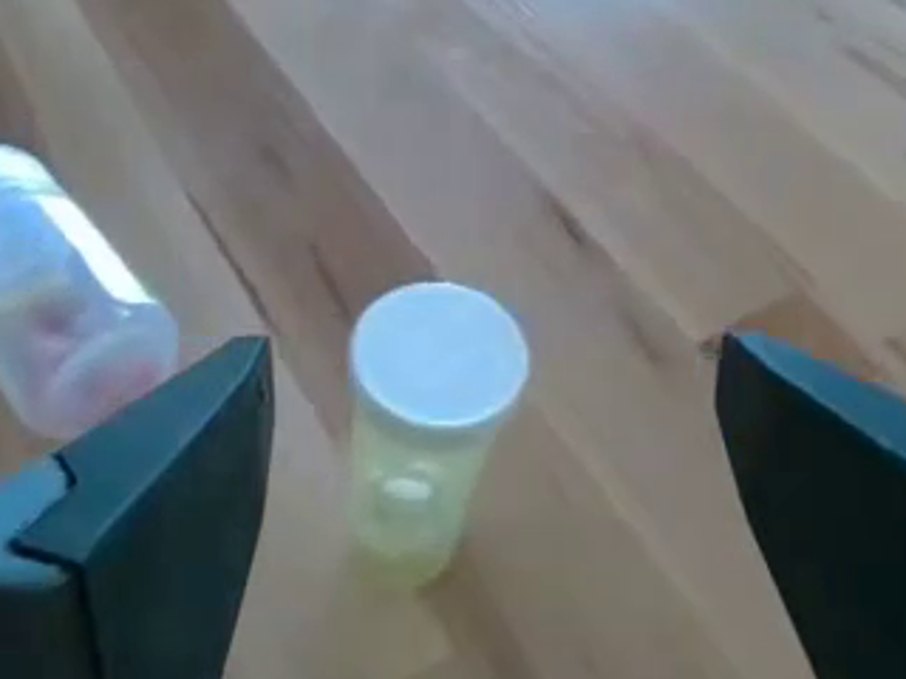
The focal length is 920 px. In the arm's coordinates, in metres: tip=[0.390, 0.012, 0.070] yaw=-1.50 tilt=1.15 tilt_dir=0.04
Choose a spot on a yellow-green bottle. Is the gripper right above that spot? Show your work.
Yellow-green bottle: at (428, 422)
Spot straight below the gripper: (450, 635)
Offset right in the picture ~ -0.009 m
Offset up in the picture ~ 0.006 m
Picture right, in the arm's axes = (cos(yaw), sin(yaw)) = (cos(-1.50), sin(-1.50)) = (0.071, -0.997)
Picture up, in the arm's axes = (-sin(yaw), cos(yaw)) = (0.997, 0.071)
Move = offset right * picture right + offset up * picture up = -0.009 * (0.071, -0.997) + 0.006 * (0.997, 0.071) = (0.005, 0.009) m
New position = tip + move = (0.390, 0.012) + (0.005, 0.009) = (0.395, 0.021) m
Distance to move = sqrt(0.005**2 + 0.009**2) = 0.010 m
Lined up (within 0.02 m)? 0.010 < 0.02, so yes
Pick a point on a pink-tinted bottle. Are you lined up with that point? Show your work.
Pink-tinted bottle: at (38, 292)
Spot straight below the gripper: (450, 635)
Offset right in the picture ~ -0.083 m
Offset up in the picture ~ 0.050 m
Picture right, in the arm's axes = (cos(yaw), sin(yaw)) = (cos(-1.50), sin(-1.50)) = (0.071, -0.997)
Picture up, in the arm's axes = (-sin(yaw), cos(yaw)) = (0.997, 0.071)
Move = offset right * picture right + offset up * picture up = -0.083 * (0.071, -0.997) + 0.050 * (0.997, 0.071) = (0.044, 0.086) m
New position = tip + move = (0.390, 0.012) + (0.044, 0.086) = (0.434, 0.098) m
Distance to move = sqrt(0.044**2 + 0.086**2) = 0.097 m
Lined up (within 0.02 m)? 0.097 >= 0.02, so no
